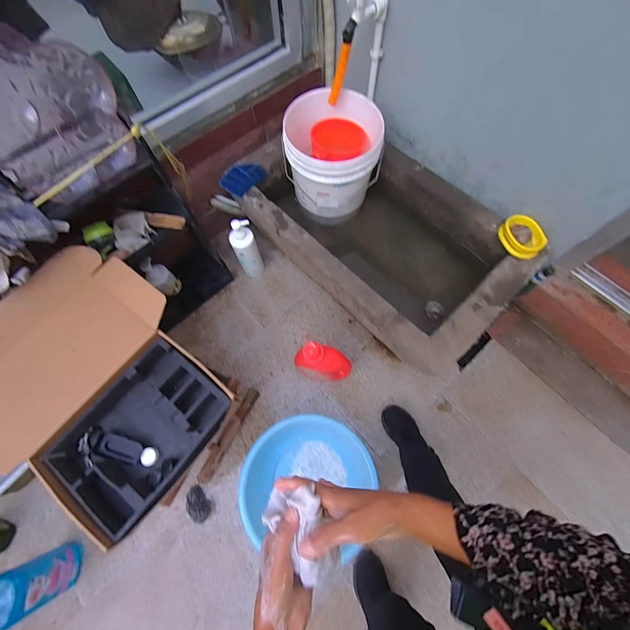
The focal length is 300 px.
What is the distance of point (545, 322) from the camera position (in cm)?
104.9

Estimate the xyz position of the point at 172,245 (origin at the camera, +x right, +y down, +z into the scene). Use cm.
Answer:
(-51.1, -25.0, 106.4)

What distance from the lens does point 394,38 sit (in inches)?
32.65

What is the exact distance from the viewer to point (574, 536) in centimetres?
24.8

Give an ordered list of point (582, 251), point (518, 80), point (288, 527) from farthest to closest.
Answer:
point (582, 251), point (518, 80), point (288, 527)

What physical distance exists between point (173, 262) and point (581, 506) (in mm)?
1523

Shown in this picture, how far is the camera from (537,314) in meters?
1.05

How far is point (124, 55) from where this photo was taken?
4.153 ft

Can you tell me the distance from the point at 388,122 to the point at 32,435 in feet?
4.30

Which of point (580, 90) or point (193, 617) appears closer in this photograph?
point (580, 90)

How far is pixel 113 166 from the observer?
681 millimetres

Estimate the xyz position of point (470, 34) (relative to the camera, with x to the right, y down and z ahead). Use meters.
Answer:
(0.371, -0.670, 0.709)

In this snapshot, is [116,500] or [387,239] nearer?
[116,500]

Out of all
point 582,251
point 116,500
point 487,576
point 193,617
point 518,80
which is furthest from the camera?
point 582,251

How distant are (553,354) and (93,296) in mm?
1448

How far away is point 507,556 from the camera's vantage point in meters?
0.25

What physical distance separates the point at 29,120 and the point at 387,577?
1388mm

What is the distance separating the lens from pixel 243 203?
0.99m

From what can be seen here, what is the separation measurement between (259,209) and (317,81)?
20.58 inches

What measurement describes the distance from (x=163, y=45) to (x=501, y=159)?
5.091 feet

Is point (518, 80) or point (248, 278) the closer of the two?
point (518, 80)

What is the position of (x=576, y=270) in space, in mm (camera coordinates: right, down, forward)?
(865, -148, 981)

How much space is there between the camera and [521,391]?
3.325 ft
